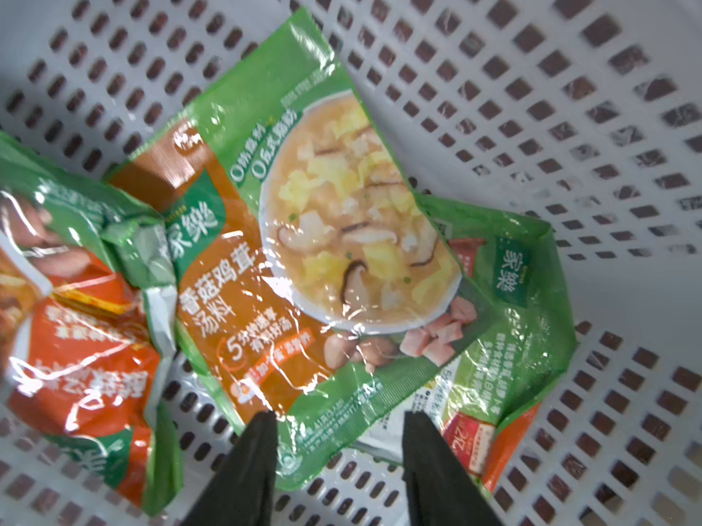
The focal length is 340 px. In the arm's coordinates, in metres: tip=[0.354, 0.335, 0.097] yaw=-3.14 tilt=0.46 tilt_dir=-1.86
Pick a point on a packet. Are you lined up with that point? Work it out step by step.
Packet: at (30, 274)
Spot straight below the gripper: (322, 353)
Gap right in the image ≈ -0.116 m
Gap up in the image ≈ 0.034 m
Image right, in the arm's axes = (cos(yaw), sin(yaw)) = (cos(-3.14), sin(-3.14)) = (-1.000, -0.002)
Image up, in the arm's axes = (-sin(yaw), cos(yaw)) = (0.002, -1.000)
Move = gap right * image right + gap up * image up = -0.116 * (-1.000, -0.002) + 0.034 * (0.002, -1.000) = (0.116, -0.034) m
New position = tip + move = (0.354, 0.335) + (0.116, -0.034) = (0.470, 0.301) m
Distance to move = sqrt(0.116^2 + (-0.034)^2) = 0.121 m
Lined up (within 0.02 m)? 0.121 >= 0.02, so no
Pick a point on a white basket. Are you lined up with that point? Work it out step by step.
White basket: at (676, 445)
Spot straight below the gripper: (322, 353)
Gap right in the image ≈ 0.124 m
Gap up in the image ≈ -0.020 m
Image right, in the arm's axes = (cos(yaw), sin(yaw)) = (cos(-3.14), sin(-3.14)) = (-1.000, -0.002)
Image up, in the arm's axes = (-sin(yaw), cos(yaw)) = (0.002, -1.000)
Move = gap right * image right + gap up * image up = 0.124 * (-1.000, -0.002) + (-0.020) * (0.002, -1.000) = (-0.124, 0.020) m
New position = tip + move = (0.354, 0.335) + (-0.124, 0.020) = (0.230, 0.355) m
Distance to move = sqrt((-0.124)^2 + 0.020^2) = 0.126 m
Lined up (within 0.02 m)? 0.126 >= 0.02, so no
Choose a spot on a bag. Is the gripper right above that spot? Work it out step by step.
Bag: at (497, 380)
Spot straight below the gripper: (322, 353)
Gap right in the image ≈ 0.087 m
Gap up in the image ≈ -0.017 m
Image right, in the arm's axes = (cos(yaw), sin(yaw)) = (cos(-3.14), sin(-3.14)) = (-1.000, -0.002)
Image up, in the arm's axes = (-sin(yaw), cos(yaw)) = (0.002, -1.000)
Move = gap right * image right + gap up * image up = 0.087 * (-1.000, -0.002) + (-0.017) * (0.002, -1.000) = (-0.087, 0.017) m
New position = tip + move = (0.354, 0.335) + (-0.087, 0.017) = (0.267, 0.352) m
Distance to move = sqrt((-0.087)^2 + 0.017^2) = 0.089 m
Lined up (within 0.02 m)? 0.089 >= 0.02, so no
